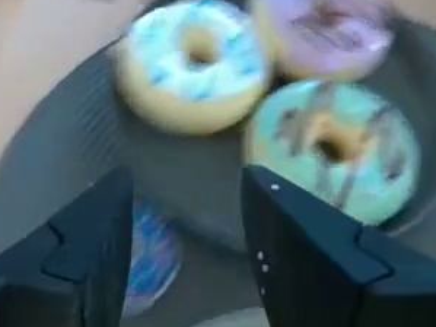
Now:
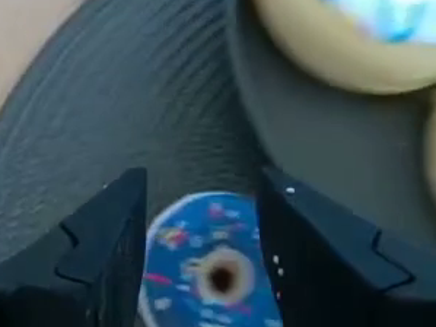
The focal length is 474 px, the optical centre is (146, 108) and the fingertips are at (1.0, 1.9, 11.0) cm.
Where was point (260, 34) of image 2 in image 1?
[129, 113]
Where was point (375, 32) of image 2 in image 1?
[186, 97]
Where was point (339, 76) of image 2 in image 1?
[178, 128]
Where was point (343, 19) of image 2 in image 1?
[167, 94]
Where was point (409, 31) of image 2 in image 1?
[206, 92]
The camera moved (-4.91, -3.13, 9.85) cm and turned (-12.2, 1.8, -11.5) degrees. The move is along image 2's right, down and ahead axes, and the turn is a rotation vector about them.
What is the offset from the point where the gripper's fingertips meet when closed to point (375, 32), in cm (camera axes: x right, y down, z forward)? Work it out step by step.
Match in image 1: (186, 97)
Lens distortion: small
With the camera's turn undone = (186, 97) rotated by (12.2, -1.8, 11.5) degrees = (184, 2)
Disparity in x = 184 − 375 = -191 px
Pixels from centre = 184 − 146 = 38 px
Depth = (focal length × move right − pixels from centre × move ahead) / disparity = (474 × (-4.91) − 38 × 9.85) / (-191) = (-2327.34 − 374.3) / (-191) = -2701.64 / (-191) = 14.1 cm
Right of the camera = (x − centre x) × depth / focal length = (375 − 146) × 14.1 / 474 = 6.8 cm
Down from the camera = (y − centre y) × depth / focal length = (32 − 108) × 14.1 / 474 = -2.3 cm
From the fingertips = (right, down, depth) − fingertips = (6.8, -2.3, 14.1) − (1.0, 1.9, 11.0) = (5.8, -4.2, 3.1) cm
Between the fingers? no
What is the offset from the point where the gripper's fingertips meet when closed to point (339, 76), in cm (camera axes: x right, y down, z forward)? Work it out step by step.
Match in image 1: (178, 128)
Lens distortion: small
With the camera's turn undone = (178, 128) rotated by (12.2, -1.8, 11.5) degrees = (169, 32)
Disparity in x = 169 − 339 = -170 px
Pixels from centre = 169 − 146 = 23 px
Depth = (focal length × move right − pixels from centre × move ahead) / disparity = (474 × (-4.91) − 23 × 9.85) / (-170) = (-2327.34 − 226.55) / (-170) = -2553.89 / (-170) = 15.0 cm
Right of the camera = (x − centre x) × depth / focal length = (339 − 146) × 15.0 / 474 = 6.1 cm
Down from the camera = (y − centre y) × depth / focal length = (76 − 108) × 15.0 / 474 = -1.0 cm
From the fingertips = (right, down, depth) − fingertips = (6.1, -1.0, 15.0) − (1.0, 1.9, 11.0) = (5.1, -2.9, 4.0) cm
Between the fingers? no
